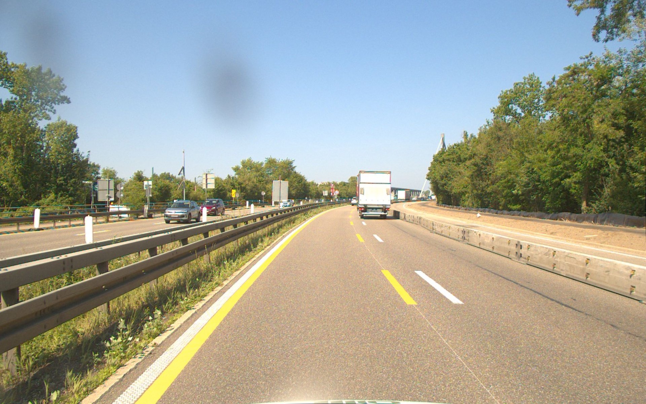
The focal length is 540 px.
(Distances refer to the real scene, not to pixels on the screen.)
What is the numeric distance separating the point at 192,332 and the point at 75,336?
125 centimetres

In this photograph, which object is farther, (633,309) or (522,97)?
(522,97)

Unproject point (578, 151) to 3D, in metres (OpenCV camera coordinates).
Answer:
(14.86, -2.67, 32.23)

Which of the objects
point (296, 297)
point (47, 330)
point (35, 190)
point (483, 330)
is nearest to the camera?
point (47, 330)

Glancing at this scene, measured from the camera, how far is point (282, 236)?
69.4 ft

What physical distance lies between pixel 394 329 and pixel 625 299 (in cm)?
438

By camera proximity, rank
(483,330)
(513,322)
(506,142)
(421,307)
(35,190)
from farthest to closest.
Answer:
(506,142), (35,190), (421,307), (513,322), (483,330)

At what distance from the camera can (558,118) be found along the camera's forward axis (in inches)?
1279

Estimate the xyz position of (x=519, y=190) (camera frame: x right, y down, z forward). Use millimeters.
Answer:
(16465, -650, 46653)

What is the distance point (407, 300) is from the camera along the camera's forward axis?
8.63 m

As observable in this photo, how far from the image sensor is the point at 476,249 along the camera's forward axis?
16723 mm

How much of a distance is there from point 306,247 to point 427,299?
884 centimetres

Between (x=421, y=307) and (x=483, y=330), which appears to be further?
(x=421, y=307)

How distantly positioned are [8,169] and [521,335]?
5016 cm

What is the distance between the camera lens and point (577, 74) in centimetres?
3430

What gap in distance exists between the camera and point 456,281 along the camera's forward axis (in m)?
10.2

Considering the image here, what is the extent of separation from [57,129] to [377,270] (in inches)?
1676

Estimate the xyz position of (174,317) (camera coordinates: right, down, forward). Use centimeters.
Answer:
(-192, 142, 680)

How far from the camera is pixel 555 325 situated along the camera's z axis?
6.73m

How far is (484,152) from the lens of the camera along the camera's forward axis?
56.3m

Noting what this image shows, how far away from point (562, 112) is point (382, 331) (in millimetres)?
30077

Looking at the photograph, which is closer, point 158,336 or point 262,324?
point 158,336

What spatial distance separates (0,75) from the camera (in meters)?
47.0
